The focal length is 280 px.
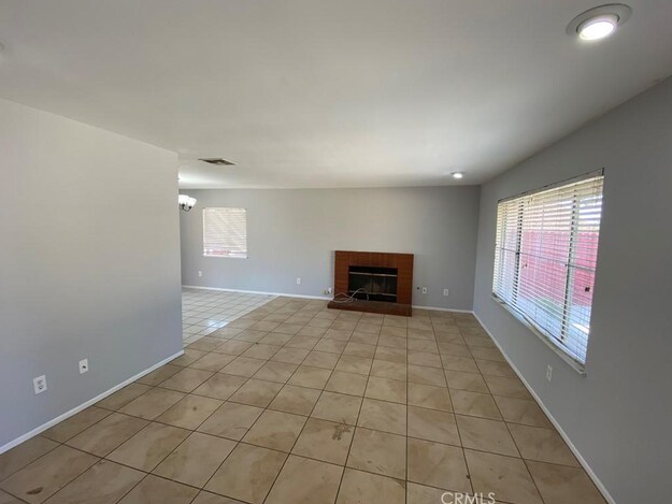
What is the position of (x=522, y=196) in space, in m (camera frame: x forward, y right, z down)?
(3.02, 2.03, -0.61)

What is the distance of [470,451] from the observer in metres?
1.91

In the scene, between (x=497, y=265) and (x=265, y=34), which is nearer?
(x=265, y=34)

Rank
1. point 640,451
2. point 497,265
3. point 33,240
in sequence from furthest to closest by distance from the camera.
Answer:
point 497,265
point 33,240
point 640,451

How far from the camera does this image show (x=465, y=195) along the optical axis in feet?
16.0

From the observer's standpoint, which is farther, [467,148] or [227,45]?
[467,148]

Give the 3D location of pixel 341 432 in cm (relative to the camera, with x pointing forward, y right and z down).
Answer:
(207, 4, 134)

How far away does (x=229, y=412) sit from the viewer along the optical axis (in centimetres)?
228

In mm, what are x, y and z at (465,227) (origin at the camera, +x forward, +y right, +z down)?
(4909, 2288, -440)

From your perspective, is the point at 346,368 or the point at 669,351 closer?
the point at 669,351

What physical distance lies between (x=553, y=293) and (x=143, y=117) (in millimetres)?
3518

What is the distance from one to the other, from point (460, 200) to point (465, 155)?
226cm

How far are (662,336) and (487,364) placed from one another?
2041 mm

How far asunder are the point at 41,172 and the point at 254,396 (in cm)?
233

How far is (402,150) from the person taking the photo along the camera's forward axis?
106 inches

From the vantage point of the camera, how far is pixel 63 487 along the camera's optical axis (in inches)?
63.4

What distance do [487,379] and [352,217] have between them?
3.49m

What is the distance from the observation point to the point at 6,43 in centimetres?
118

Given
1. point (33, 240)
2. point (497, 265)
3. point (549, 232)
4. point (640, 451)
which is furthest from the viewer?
point (497, 265)

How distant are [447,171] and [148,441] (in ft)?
13.2

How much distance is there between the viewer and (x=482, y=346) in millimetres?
3608

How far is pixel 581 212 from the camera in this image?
79.2 inches

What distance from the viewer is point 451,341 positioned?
3.77 meters
